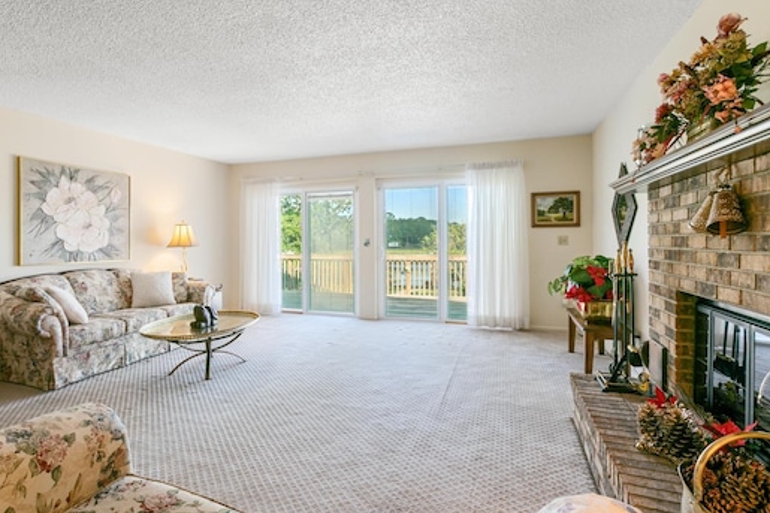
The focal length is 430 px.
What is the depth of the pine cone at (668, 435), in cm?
161.2
